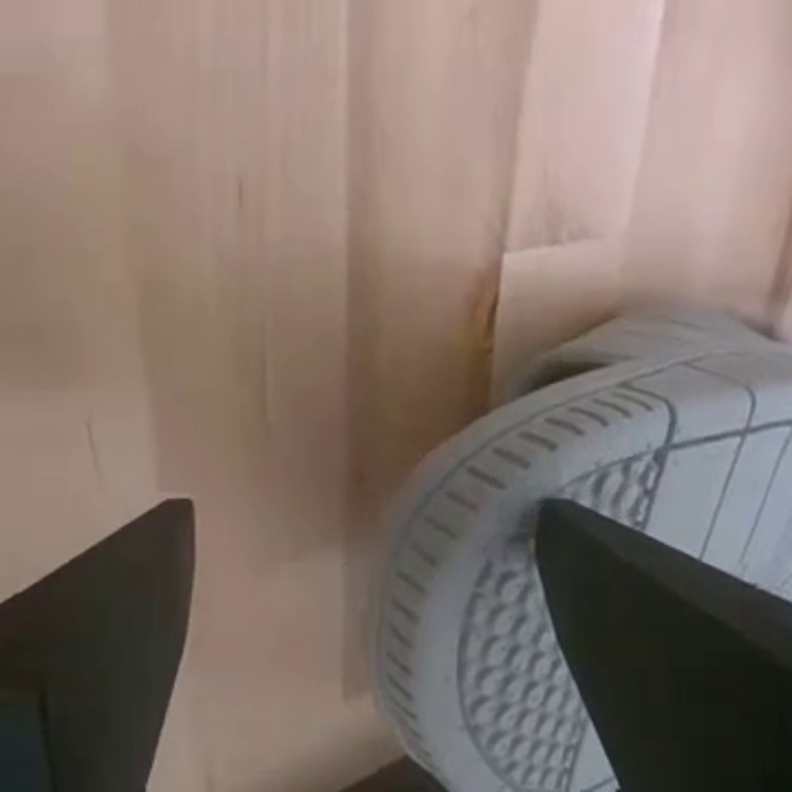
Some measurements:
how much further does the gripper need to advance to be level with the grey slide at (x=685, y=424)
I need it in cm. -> 2.9 centimetres
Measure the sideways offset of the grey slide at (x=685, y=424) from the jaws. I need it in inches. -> right 2.4 inches
